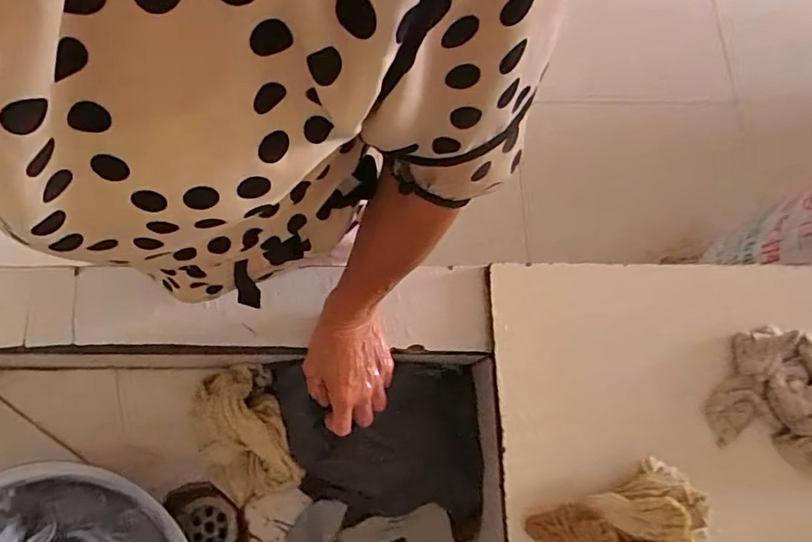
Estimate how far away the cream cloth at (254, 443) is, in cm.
61.2
